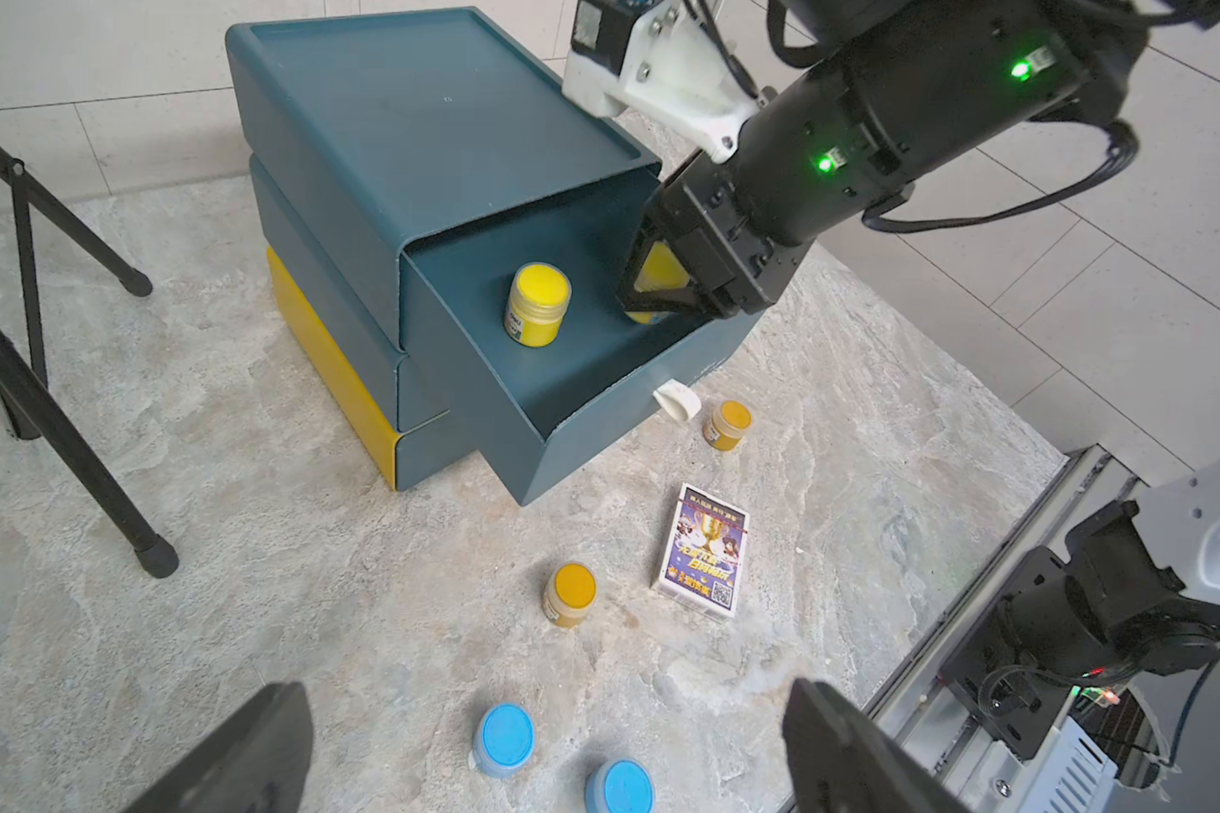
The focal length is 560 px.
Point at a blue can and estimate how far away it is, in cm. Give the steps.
Pixel: (620, 799)
Edge pixels: (585, 801), (653, 792)
Apparent size = √((653 - 585)² + (801 - 792)²) = 69 px
Actual size ≈ 3.9 cm
Distance from the camera = focal length · actual size / apparent size = 560 · 3.9 / 69 = 31.7 cm
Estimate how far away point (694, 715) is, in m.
0.374
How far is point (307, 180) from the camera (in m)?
0.293
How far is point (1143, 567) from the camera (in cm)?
36.1
